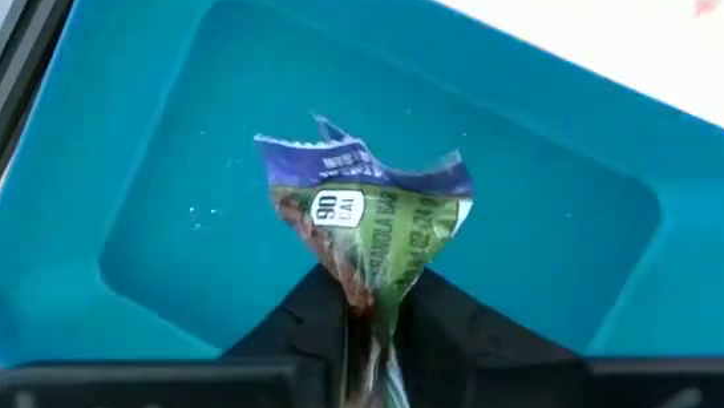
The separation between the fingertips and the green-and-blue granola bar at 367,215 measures 3.3 centimeters.
